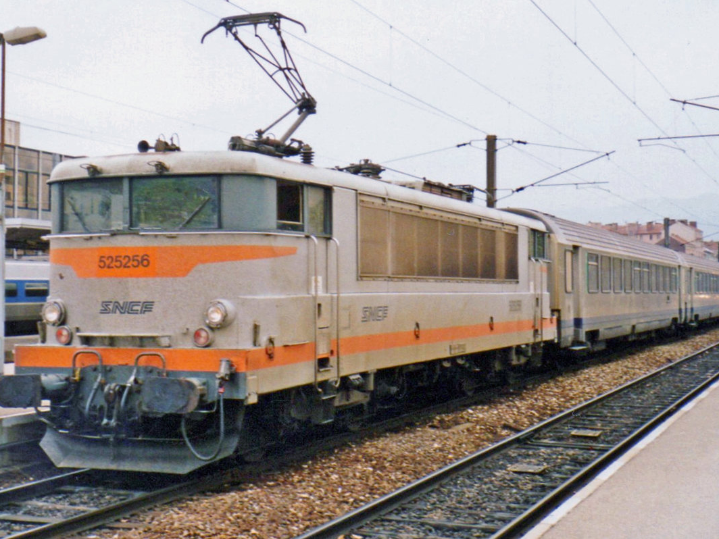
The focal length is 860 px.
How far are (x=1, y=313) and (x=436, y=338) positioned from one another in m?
7.60

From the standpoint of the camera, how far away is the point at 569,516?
6.68 metres

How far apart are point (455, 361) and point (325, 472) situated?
4.59 m

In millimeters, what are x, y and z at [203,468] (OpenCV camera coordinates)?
(-1591, 2024, 8750)

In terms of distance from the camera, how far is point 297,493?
307 inches

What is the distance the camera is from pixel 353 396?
9.94m

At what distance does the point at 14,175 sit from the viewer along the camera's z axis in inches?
1623

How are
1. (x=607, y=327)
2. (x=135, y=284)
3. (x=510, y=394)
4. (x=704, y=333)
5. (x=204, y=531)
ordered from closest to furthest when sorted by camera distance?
(x=204, y=531)
(x=135, y=284)
(x=510, y=394)
(x=607, y=327)
(x=704, y=333)

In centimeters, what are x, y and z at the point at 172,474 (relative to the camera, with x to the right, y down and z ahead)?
(-188, 207, 866)

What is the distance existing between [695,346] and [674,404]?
15.7 m

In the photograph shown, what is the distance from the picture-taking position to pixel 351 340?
31.2ft

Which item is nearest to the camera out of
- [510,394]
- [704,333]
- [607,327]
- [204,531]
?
[204,531]

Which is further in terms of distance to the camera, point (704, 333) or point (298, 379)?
point (704, 333)

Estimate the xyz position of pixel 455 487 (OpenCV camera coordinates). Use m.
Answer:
(0.92, 2.10, 8.32)

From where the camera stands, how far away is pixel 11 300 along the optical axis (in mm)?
26840

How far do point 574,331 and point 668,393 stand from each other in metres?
3.98

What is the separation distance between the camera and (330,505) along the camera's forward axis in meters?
7.50

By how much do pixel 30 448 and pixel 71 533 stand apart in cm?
343

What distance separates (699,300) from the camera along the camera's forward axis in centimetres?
3503

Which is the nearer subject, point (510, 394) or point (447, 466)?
point (447, 466)

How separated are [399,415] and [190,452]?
193 inches

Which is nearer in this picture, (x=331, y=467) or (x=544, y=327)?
(x=331, y=467)

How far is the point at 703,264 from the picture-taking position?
121ft
